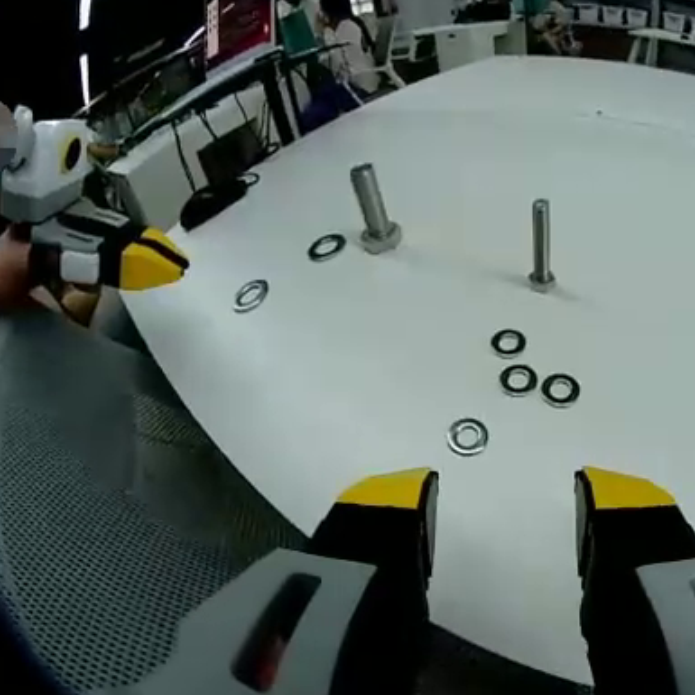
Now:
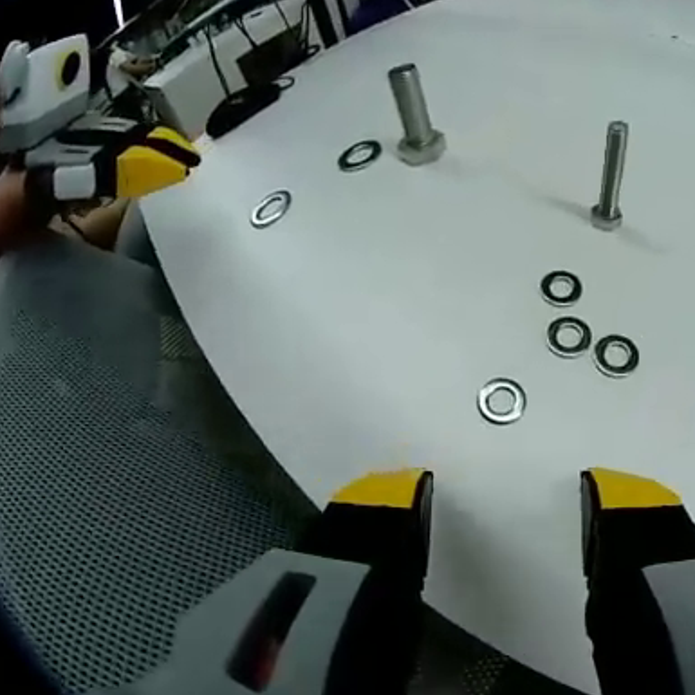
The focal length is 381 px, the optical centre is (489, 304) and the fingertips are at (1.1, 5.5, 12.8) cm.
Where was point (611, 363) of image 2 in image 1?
[556, 397]
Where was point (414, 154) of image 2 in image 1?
[375, 243]
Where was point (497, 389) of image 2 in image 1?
[463, 428]
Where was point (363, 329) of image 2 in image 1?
[342, 391]
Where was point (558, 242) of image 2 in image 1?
[502, 307]
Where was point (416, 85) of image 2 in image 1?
[373, 183]
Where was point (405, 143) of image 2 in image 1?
[367, 234]
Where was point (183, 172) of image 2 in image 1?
[178, 273]
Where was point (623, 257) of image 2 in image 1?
[562, 312]
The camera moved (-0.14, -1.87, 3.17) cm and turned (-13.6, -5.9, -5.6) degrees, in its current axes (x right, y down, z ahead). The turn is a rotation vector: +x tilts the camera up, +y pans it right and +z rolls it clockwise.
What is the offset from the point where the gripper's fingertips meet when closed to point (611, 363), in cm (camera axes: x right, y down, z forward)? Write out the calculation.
Match in image 1: (556, 397)
Lens distortion: small
Without the rotation = (556, 397) rotated by (13.6, 5.9, 5.6) degrees = (590, 314)
Shift in y = 314 - 363 = -49 px
Pixels from centre = 314 - 304 = 10 px
Depth = (focal length * move down - pixels from centre * move ahead) / shift = (381 * (-1.87) - 10 * 3.17) / (-49) = (-712.47 - 31.7) / (-49) = -744.17 / (-49) = 15.2 cm
Right of the camera: about 5.1 cm
Down from the camera: about 2.5 cm
Offset = (right, down, depth) - fingertips = (5.1, 2.5, 15.2) - (1.1, 5.5, 12.8) = (4.0, -3.0, 2.4) cm
Would closing now pinch that exact spot? no
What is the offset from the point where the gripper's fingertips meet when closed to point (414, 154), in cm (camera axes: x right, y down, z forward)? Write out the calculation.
Match in image 1: (375, 243)
Lens distortion: too large to triangulate
Estimated depth: about 23.7 cm
Right of the camera: about -5.0 cm
Down from the camera: about -10.0 cm
Offset = (right, down, depth) - fingertips = (-5.0, -10.0, 23.7) - (1.1, 5.5, 12.8) = (-6.1, -15.5, 10.9) cm
Would closing now pinch that exact spot? no
